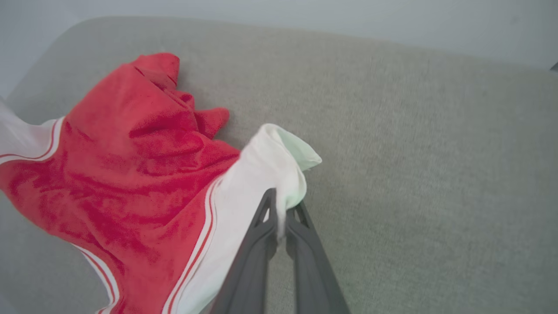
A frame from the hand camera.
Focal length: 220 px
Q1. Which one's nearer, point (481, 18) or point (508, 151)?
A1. Point (508, 151).

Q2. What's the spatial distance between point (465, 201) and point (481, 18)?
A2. 33.1 centimeters.

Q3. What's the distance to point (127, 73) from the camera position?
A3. 17.9 centimeters.

